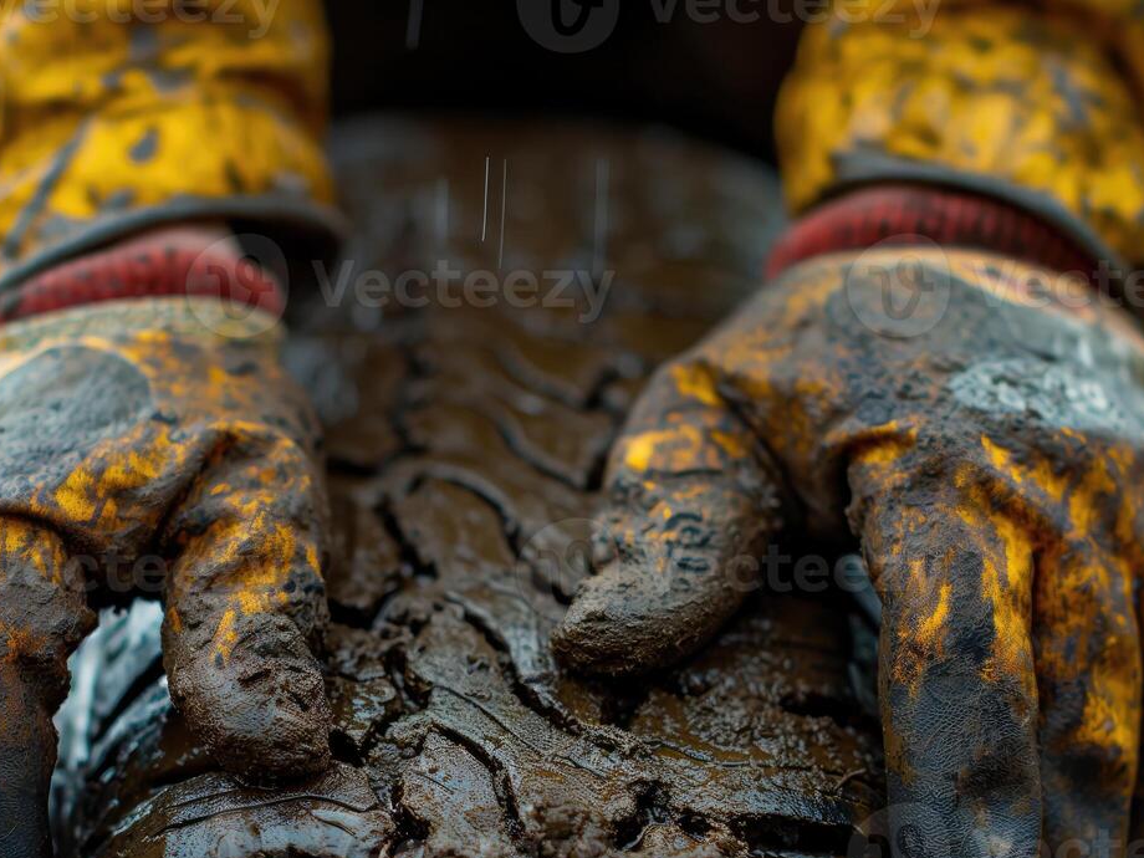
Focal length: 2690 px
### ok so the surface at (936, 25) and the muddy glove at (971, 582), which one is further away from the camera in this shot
surface at (936, 25)

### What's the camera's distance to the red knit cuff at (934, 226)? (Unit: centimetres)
74.5

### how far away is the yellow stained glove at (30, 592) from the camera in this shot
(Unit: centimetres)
65.0

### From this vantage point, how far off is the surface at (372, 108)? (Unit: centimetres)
97.0

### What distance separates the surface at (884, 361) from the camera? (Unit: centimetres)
68.5

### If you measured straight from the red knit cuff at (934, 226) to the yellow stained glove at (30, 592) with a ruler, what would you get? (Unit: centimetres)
27.2

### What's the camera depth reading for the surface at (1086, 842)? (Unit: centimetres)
67.2

